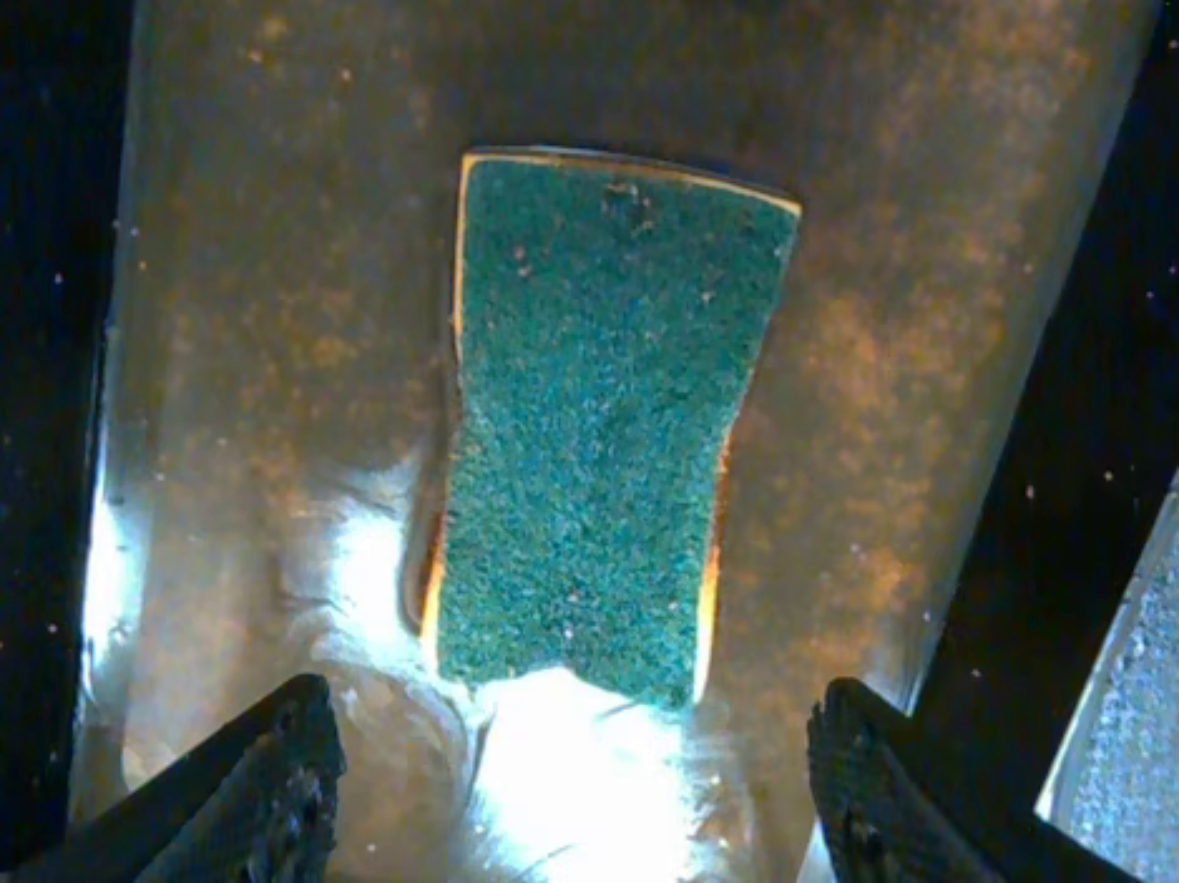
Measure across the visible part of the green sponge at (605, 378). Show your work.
Actual size ≈ 8.4 cm
Opposite edges: (569, 665), (634, 162)
Apparent size = √((634 − 569)² + (665 − 162)²) = 507 px
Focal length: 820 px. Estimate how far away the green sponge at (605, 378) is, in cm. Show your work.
Distance from the camera = focal length × actual size / apparent size = 820 × 8.4 / 507 = 13.6 cm
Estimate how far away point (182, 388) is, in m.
0.159
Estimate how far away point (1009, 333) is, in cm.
15.7
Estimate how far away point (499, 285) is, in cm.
12.5
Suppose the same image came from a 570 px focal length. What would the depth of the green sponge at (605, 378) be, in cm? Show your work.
Distance from the camera = focal length × actual size / apparent size = 570 × 8.4 / 507 = 9.4 cm
